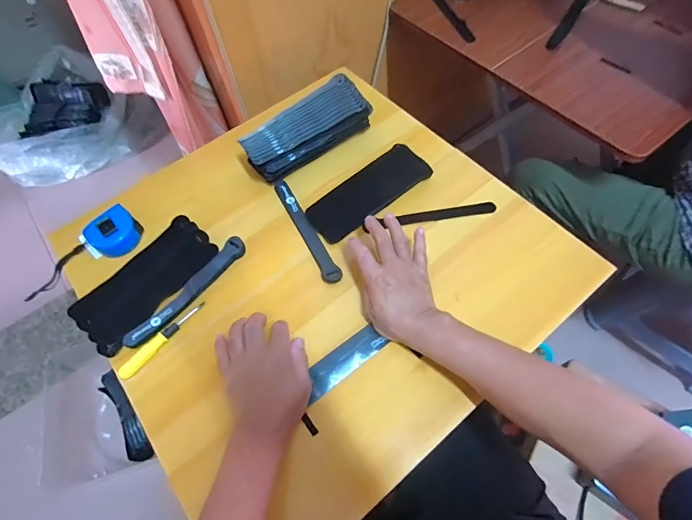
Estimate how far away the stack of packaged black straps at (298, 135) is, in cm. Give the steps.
Opposite edges: (253, 167), (362, 94)
Physical size ≈ 21.1 cm
Apparent size = sqrt((362 - 253)^2 + (167 - 94)^2) = 131 px
Focal length ≈ 390 px
Distance from the camera = focal length * physical size / apparent size = 390 * 21.1 / 131 = 62.8 cm
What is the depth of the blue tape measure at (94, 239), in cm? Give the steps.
Opposite edges: (25, 300), (139, 222)
Physical size ≈ 20.8 cm
Apparent size = sqrt((139 - 25)^2 + (300 - 222)^2) = 138 px
Distance from the camera = focal length * physical size / apparent size = 390 * 20.8 / 138 = 58.8 cm
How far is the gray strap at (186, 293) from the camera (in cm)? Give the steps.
Opposite edges: (128, 347), (242, 240)
Physical size ≈ 21.5 cm
Apparent size = sqrt((242 - 128)^2 + (347 - 240)^2) = 156 px
Distance from the camera = focal length * physical size / apparent size = 390 * 21.5 / 156 = 53.8 cm
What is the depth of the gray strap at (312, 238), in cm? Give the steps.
Opposite edges: (274, 183), (336, 282)
Physical size ≈ 17.4 cm
Apparent size = sqrt((336 - 274)^2 + (282 - 183)^2) = 117 px
Distance from the camera = focal length * physical size / apparent size = 390 * 17.4 / 117 = 58.0 cm
